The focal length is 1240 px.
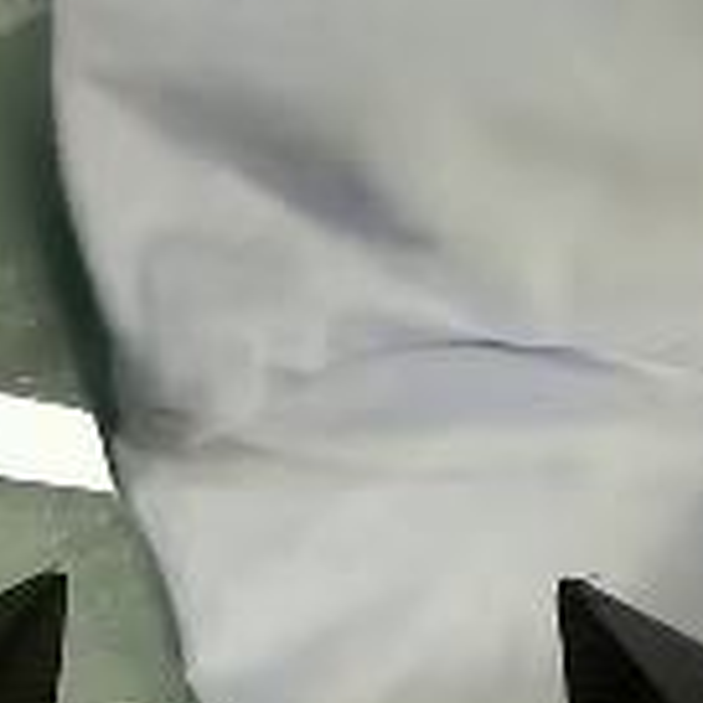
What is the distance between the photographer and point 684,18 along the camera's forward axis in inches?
8.26

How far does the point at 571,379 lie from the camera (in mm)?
250

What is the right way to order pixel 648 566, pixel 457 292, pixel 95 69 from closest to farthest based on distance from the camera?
pixel 95 69
pixel 457 292
pixel 648 566

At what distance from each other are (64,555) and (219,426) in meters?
0.033

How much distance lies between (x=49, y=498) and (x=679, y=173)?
12.8 cm

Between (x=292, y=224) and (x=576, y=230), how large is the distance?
62 millimetres

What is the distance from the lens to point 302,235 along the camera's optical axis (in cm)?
19.0

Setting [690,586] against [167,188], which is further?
[690,586]

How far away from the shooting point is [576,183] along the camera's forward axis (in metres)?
0.218

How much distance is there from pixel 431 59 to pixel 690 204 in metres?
0.077

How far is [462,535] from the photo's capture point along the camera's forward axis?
0.260 meters

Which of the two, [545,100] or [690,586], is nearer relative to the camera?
[545,100]

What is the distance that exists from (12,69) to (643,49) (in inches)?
4.21

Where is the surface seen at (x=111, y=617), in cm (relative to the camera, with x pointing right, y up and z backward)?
(-4.2, -4.7, -21.7)

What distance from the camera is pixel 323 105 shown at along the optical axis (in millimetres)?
178

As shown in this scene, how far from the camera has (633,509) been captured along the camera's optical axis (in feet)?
0.965

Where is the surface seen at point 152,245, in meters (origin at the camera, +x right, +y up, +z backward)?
(-0.028, 0.015, -0.176)

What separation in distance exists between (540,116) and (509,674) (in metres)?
0.158

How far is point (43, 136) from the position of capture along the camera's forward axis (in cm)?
15.8

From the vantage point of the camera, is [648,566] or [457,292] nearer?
[457,292]

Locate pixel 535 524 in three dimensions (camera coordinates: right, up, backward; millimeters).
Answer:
(41, -38, -274)

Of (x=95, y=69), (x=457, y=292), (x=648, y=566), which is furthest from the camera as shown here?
(x=648, y=566)

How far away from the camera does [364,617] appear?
257mm
